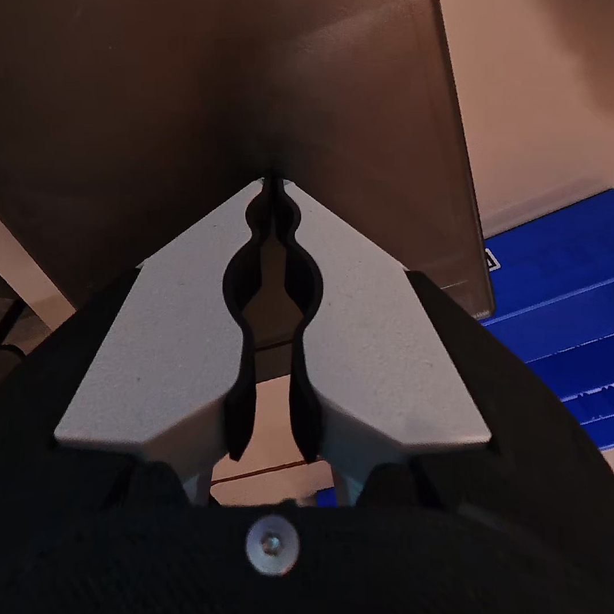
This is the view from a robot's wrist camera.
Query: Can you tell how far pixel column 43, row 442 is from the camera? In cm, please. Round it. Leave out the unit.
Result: 7
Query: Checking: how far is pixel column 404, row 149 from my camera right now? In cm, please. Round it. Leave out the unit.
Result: 14
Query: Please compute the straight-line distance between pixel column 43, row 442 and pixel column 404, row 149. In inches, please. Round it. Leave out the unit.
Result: 5
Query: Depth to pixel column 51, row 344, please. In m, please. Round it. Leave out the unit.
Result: 0.08
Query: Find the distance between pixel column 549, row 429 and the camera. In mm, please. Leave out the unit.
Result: 73
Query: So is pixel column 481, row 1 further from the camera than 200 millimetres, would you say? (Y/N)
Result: Y
